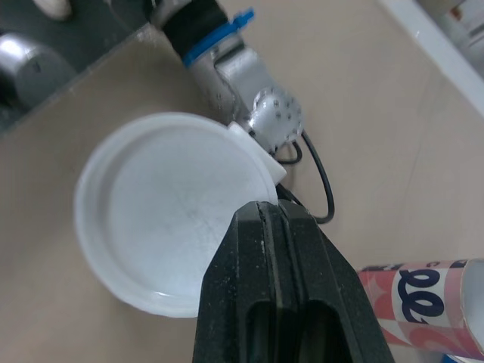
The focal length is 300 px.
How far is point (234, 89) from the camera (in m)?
0.249
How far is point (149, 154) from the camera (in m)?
0.098
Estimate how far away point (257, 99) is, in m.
0.252
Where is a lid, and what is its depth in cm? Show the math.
Pixel: (167, 242)
Opposite edges: (107, 286), (221, 124)
Apparent size = √((221 − 107)² + (286 − 124)²) = 198 px
Physical size ≈ 6.3 cm
Distance = focal length × physical size / apparent size = 300 × 6.3 / 198 = 9.5 cm
